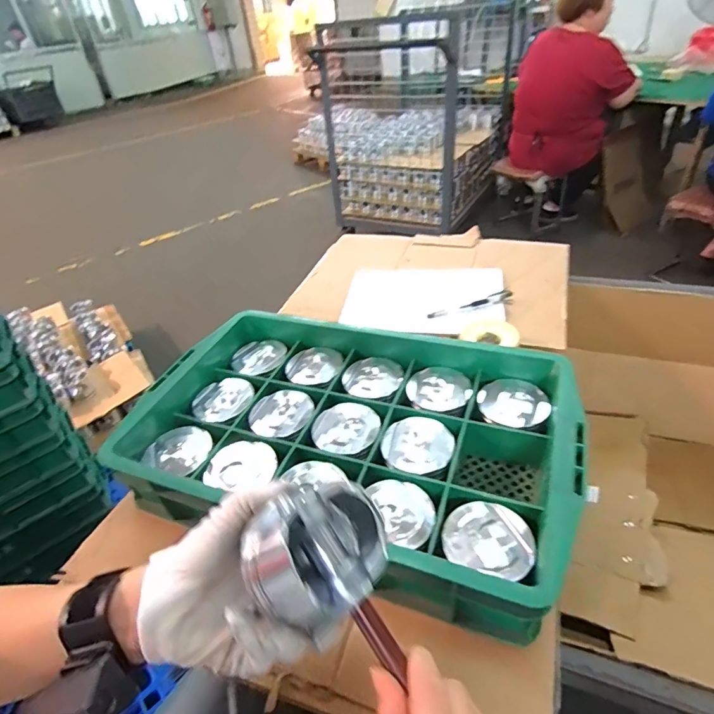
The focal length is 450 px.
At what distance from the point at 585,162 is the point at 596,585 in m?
2.164

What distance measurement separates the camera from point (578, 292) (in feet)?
2.906

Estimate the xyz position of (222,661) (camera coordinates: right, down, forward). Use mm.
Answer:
(-86, 195, 288)

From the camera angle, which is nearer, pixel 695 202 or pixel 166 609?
pixel 166 609

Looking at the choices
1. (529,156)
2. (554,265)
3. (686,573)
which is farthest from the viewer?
(529,156)

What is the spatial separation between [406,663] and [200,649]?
0.131 m

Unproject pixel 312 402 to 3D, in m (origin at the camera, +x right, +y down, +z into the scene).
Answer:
(-0.059, 0.060, 0.595)

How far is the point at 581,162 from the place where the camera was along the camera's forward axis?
2200mm

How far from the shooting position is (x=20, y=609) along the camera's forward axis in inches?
13.08

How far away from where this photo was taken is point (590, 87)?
6.160ft

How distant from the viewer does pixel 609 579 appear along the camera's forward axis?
2.128 feet

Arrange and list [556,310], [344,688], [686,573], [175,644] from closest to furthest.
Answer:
[175,644]
[344,688]
[686,573]
[556,310]

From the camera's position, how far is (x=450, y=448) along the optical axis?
0.515 metres

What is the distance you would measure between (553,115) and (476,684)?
2291 mm

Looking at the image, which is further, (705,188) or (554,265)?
(705,188)

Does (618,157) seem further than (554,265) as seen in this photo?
Yes

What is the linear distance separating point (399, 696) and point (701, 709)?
0.313 meters

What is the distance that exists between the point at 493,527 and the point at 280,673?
23.9 centimetres

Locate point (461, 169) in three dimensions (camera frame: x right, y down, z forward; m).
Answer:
(0.555, -0.994, 2.371)

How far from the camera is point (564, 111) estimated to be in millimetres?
1991

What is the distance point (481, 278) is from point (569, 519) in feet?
1.822

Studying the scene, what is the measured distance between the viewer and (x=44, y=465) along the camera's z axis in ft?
3.146

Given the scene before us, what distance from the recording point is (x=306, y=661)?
41.8cm
